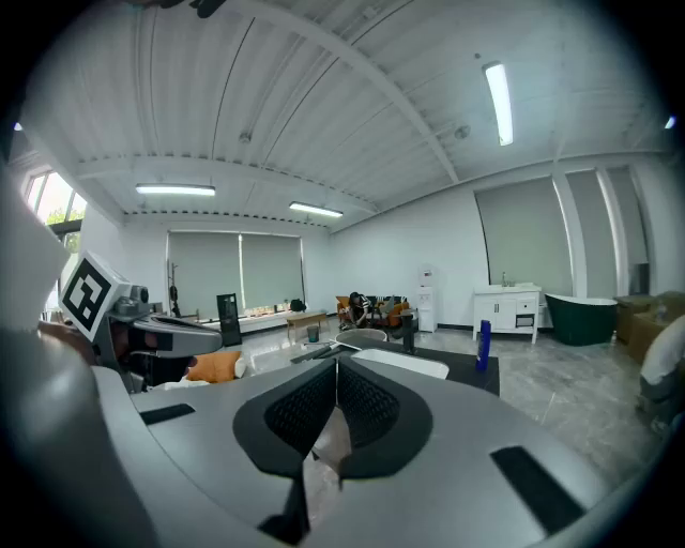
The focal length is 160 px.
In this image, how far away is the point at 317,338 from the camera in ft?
9.216

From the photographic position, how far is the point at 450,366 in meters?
0.508

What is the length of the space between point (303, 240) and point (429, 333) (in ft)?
12.291

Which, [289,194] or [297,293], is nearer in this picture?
[289,194]

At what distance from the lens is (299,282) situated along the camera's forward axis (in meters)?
4.330

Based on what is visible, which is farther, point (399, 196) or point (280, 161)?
point (399, 196)

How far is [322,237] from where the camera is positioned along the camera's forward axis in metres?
4.705

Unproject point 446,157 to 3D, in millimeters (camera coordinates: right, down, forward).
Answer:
(1446, -1644, 1655)

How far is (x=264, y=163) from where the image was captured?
1.800 m

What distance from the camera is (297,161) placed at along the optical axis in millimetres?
1880

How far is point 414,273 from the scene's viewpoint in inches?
122.47

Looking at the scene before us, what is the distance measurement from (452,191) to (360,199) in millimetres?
1806

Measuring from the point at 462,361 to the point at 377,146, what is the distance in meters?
2.359

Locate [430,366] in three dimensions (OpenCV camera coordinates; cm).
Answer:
(36.0, 34.9, 54.8)

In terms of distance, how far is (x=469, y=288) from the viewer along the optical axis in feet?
7.719

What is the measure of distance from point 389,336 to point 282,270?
3.001m

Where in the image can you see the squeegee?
(308, 353)
